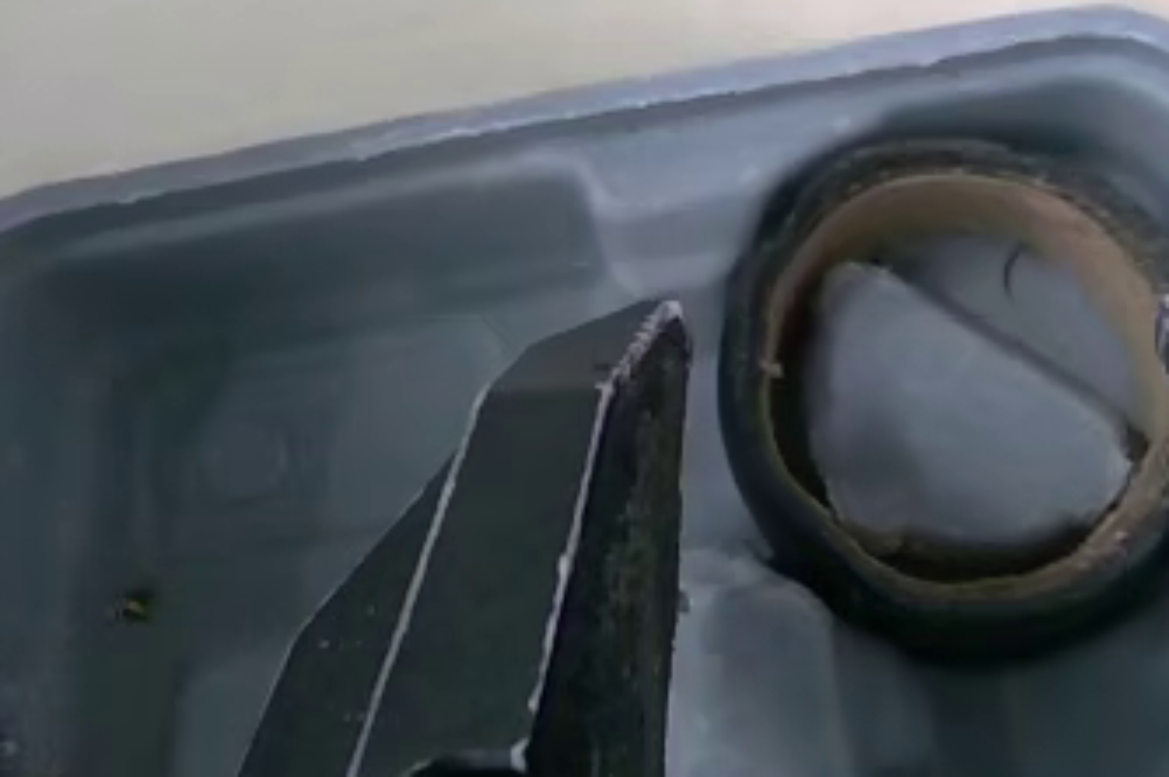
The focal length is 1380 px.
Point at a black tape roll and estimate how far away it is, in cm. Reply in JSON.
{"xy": [943, 596], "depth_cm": 11.0}
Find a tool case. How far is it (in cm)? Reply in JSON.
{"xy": [166, 386], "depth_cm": 12.5}
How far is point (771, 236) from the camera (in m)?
0.122
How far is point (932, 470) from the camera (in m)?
0.118
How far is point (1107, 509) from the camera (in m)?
0.116
